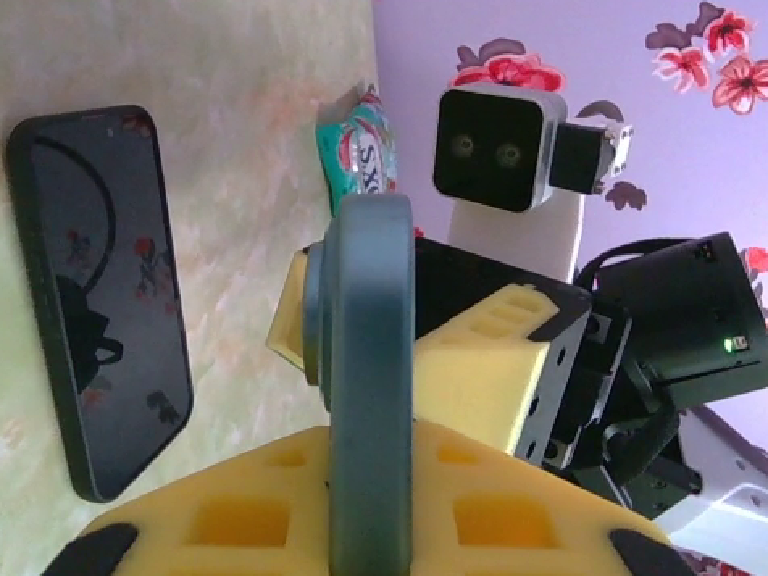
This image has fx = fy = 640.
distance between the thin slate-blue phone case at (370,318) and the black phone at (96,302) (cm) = 20.9
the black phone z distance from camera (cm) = 23.9
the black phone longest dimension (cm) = 15.1
